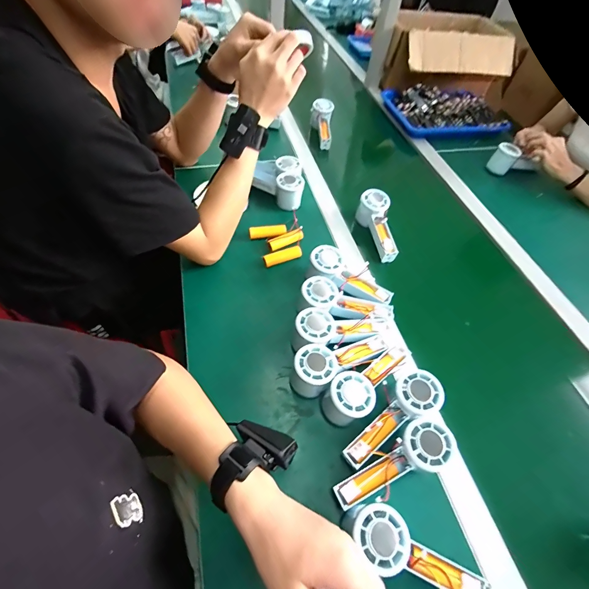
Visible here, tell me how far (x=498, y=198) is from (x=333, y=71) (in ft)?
3.910

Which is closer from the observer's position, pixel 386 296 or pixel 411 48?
pixel 386 296

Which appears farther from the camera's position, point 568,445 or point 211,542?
point 568,445

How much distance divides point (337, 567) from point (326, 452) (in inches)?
6.08

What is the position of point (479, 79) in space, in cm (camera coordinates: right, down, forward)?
(61.6, -71.6, 104.6)

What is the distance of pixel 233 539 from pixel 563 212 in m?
0.985

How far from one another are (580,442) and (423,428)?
1.007 feet

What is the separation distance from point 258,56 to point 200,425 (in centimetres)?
49.2

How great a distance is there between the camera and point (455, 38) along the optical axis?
3.136 ft

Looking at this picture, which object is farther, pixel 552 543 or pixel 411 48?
pixel 411 48

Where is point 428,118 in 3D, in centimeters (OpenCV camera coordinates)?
(39.8, -52.3, 93.2)

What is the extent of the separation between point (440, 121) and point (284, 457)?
1.019 metres

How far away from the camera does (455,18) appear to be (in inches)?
43.14

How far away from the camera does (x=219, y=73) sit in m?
0.550

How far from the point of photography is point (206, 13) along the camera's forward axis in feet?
4.525

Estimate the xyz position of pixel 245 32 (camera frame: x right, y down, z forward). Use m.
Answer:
(-0.078, -0.417, 0.500)

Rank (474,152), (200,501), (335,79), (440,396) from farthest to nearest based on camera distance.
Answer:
(335,79)
(474,152)
(200,501)
(440,396)

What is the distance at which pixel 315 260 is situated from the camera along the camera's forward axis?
520 mm

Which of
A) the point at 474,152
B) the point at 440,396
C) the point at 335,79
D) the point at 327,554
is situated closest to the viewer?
the point at 327,554

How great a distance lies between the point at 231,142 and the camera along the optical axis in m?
0.460

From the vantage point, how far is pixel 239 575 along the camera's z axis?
0.390 metres

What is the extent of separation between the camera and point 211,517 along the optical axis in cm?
43.9

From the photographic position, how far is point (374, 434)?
1.295 feet
